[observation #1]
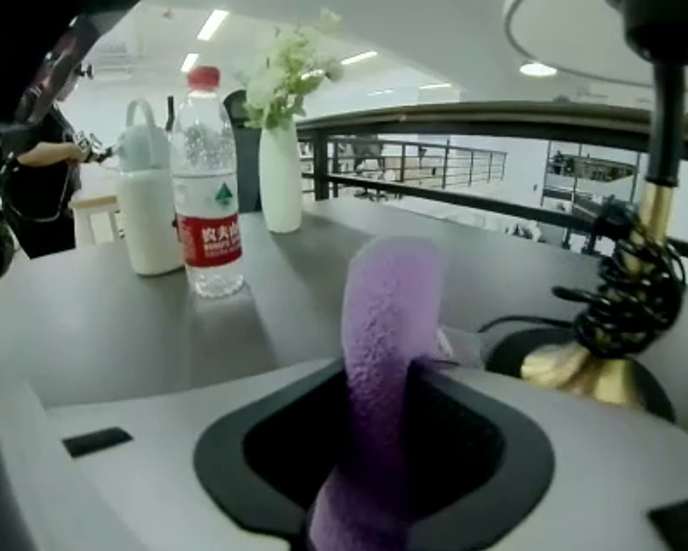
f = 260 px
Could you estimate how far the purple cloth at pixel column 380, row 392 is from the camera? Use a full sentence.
The z-distance from the camera to the purple cloth at pixel column 380, row 392 is 3.8 in.
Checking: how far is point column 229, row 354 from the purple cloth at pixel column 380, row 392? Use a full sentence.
Going straight from point column 229, row 354 to the purple cloth at pixel column 380, row 392 covers 5.9 in.
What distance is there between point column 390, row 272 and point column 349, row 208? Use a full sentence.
Measured in 3D, the distance from point column 390, row 272 to point column 349, row 208 is 21.2 in.
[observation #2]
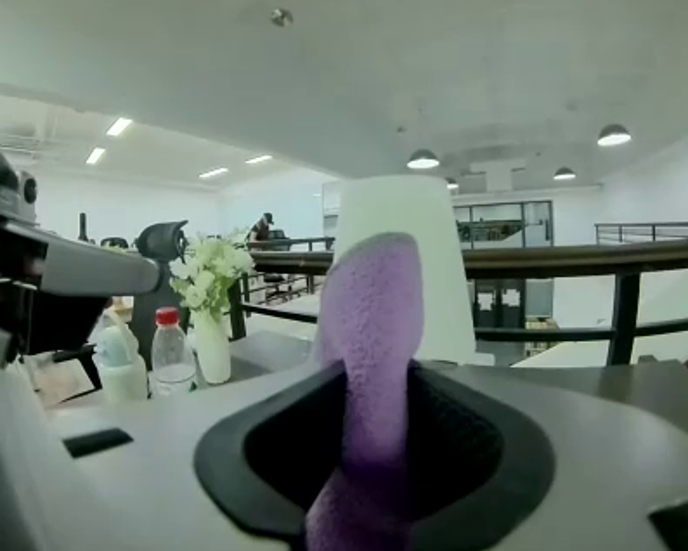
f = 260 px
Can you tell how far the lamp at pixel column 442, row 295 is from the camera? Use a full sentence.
The image puts the lamp at pixel column 442, row 295 at a depth of 8.5 in.
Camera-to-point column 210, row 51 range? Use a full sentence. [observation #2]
Point column 210, row 51 has a depth from the camera of 75.6 in.
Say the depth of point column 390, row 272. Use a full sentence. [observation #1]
The estimated depth of point column 390, row 272 from the camera is 4.0 in.
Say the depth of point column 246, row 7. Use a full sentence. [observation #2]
From the lens, point column 246, row 7 is about 70.2 in away.
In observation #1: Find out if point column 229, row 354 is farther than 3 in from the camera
yes
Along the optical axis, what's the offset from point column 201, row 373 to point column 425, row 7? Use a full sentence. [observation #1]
The extra depth of point column 425, row 7 over point column 201, row 373 is 75.8 in.
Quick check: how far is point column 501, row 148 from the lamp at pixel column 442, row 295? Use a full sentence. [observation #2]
The direct distance between point column 501, row 148 and the lamp at pixel column 442, row 295 works out to 260.9 in.
